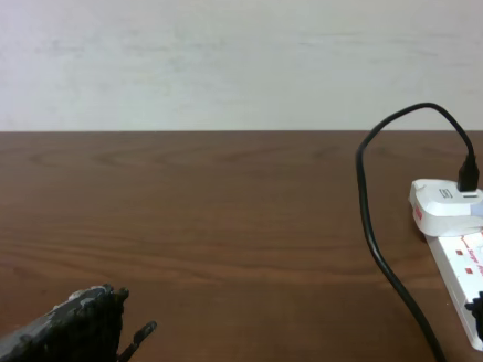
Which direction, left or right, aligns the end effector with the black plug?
Right

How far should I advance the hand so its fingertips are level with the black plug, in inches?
9.2 inches

